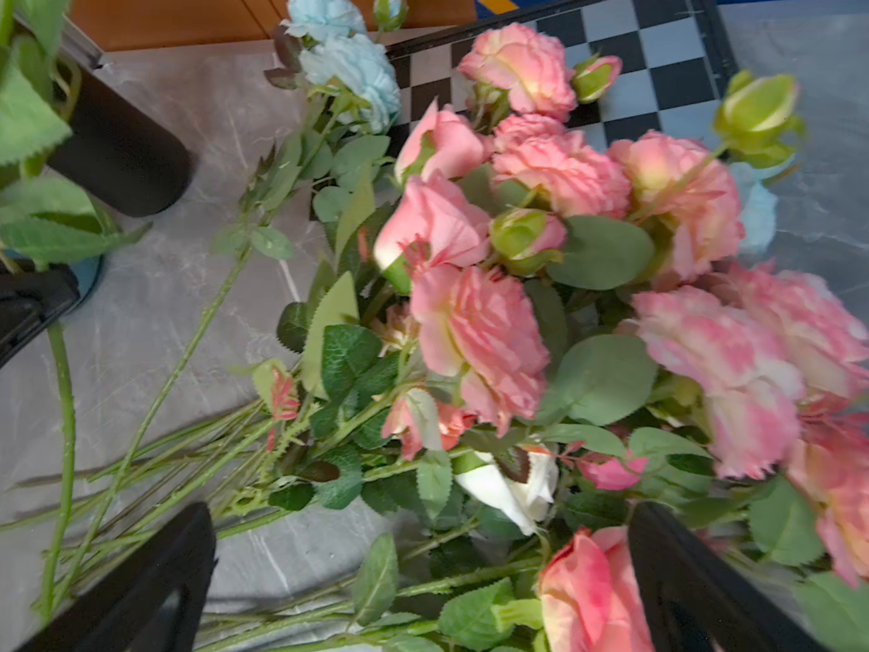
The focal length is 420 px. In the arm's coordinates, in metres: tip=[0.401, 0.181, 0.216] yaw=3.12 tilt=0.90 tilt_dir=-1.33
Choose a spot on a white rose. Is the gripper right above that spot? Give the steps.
White rose: pixel (517, 489)
Going straight down, the gripper lands at: (503, 497)
Offset right in the image ≈ 0.006 m
Offset up in the image ≈ 0.003 m
Image right, in the arm's axes = (cos(yaw), sin(yaw)) = (cos(3.12), sin(3.12)) = (-1.000, 0.022)
Image up, in the arm's axes = (-sin(yaw), cos(yaw)) = (-0.022, -1.000)
Move = offset right × image right + offset up × image up = 0.006 × (-1.000, 0.022) + 0.003 × (-0.022, -1.000) = (-0.006, -0.003) m
Goal = tip + move = (0.401, 0.181) + (-0.006, -0.003) = (0.395, 0.178) m
Length of the move = √((-0.006)² + (-0.003)²) = 0.007 m
Lined up (within 0.02 m)? 0.007 < 0.02, so yes
